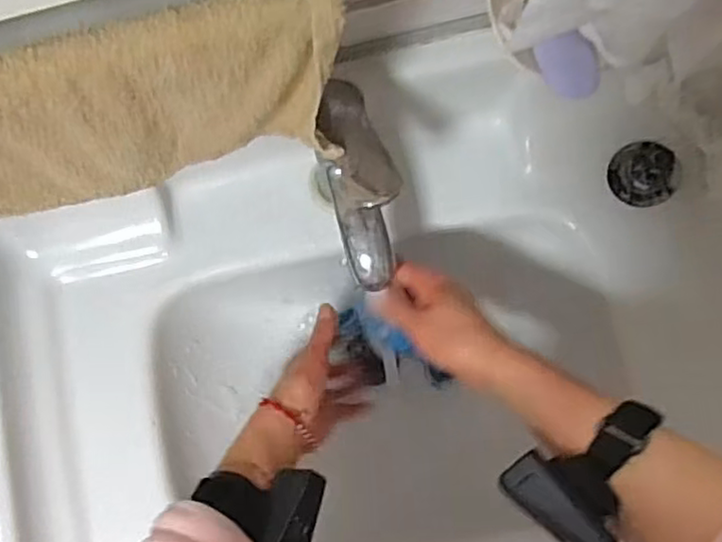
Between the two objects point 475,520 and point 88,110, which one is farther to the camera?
point 475,520

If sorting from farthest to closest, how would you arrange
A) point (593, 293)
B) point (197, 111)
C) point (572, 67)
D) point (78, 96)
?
point (593, 293) > point (572, 67) > point (197, 111) > point (78, 96)

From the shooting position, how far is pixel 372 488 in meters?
0.650

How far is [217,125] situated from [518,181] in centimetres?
33.2

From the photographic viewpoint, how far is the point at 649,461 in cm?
40.0

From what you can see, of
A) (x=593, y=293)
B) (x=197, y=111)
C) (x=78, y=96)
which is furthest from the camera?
(x=593, y=293)

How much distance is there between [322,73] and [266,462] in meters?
0.269

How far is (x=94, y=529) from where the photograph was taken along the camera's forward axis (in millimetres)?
568

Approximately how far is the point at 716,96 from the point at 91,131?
51.4cm

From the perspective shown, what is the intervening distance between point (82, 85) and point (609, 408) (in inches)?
14.00

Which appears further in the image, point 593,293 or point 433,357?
point 593,293

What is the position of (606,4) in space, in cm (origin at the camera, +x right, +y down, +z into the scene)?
(11.8, -13.0, 36.3)

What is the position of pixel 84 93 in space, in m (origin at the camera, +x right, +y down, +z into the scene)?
(-0.142, -0.090, 0.330)

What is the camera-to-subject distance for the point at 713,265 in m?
0.583

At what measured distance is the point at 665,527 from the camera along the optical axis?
15.02 inches

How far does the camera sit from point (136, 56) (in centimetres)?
31.8

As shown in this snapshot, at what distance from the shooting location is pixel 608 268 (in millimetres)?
616

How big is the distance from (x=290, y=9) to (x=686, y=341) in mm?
442

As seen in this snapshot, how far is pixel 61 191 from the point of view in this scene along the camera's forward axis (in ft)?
1.451

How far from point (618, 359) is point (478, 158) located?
22.1cm

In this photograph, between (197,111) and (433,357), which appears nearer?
(197,111)

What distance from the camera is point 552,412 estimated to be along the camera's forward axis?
0.435 m

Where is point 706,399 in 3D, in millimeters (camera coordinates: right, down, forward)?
(278, 108, 575)
